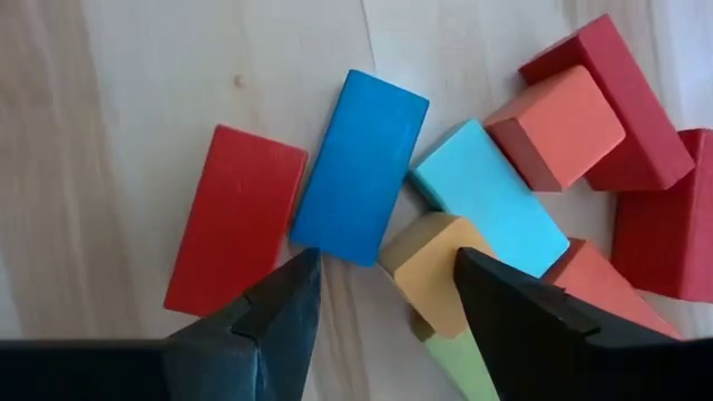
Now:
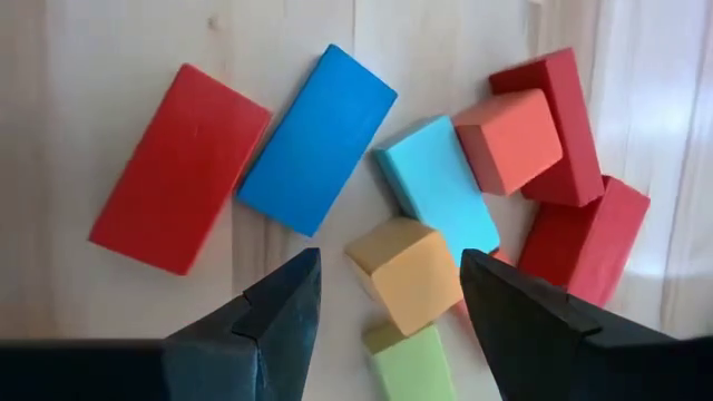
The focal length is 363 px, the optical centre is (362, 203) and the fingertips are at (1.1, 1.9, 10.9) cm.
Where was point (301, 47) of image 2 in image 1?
[322, 80]
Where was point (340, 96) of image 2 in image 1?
[370, 118]
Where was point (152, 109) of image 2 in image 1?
[197, 175]
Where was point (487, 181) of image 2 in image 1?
[537, 178]
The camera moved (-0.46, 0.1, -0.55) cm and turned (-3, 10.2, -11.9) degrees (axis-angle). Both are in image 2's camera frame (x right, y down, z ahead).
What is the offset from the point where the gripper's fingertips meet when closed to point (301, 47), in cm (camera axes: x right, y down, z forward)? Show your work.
Match in image 1: (322, 80)
Lens distortion: small
Corrected for the turn = (322, 80) rotated by (3, -10.2, 11.9) degrees = (284, 42)
Parallax in x = 284 - 301 = -17 px
Pixels from centre = 284 - 362 = -78 px
Depth = (focal length · move right - pixels from centre · move ahead) / parallax = (363 · (-0.46) - (-78) · (-0.55)) / (-17) = (-166.98 - 42.9) / (-17) = -209.88 / (-17) = 12.3 cm
Right of the camera = (x - centre x) · depth / focal length = (301 - 362) · 12.3 / 363 = -2.1 cm
Down from the camera = (y - centre y) · depth / focal length = (47 - 203) · 12.3 / 363 = -5.3 cm
Offset = (right, down, depth) - fingertips = (-2.1, -5.3, 12.3) - (1.1, 1.9, 10.9) = (-3.2, -7.2, 1.4) cm
If I closed now, would that point be between the fingertips? no
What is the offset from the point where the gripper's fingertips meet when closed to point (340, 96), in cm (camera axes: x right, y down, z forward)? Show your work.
Match in image 1: (370, 118)
Lens distortion: small
Corrected for the turn = (370, 118) rotated by (3, -10.2, 11.9) degrees = (325, 94)
Parallax in x = 325 - 340 = -15 px
Pixels from centre = 325 - 362 = -37 px
Depth = (focal length · move right - pixels from centre · move ahead) / parallax = (363 · (-0.46) - (-37) · (-0.55)) / (-15) = (-166.98 - 20.35) / (-15) = -187.33 / (-15) = 12.5 cm
Right of the camera = (x - centre x) · depth / focal length = (340 - 362) · 12.5 / 363 = -0.8 cm
Down from the camera = (y - centre y) · depth / focal length = (96 - 203) · 12.5 / 363 = -3.7 cm
Offset = (right, down, depth) - fingertips = (-0.8, -3.7, 12.5) - (1.1, 1.9, 10.9) = (-1.9, -5.6, 1.6) cm
If I closed now, would that point be between the fingertips? no
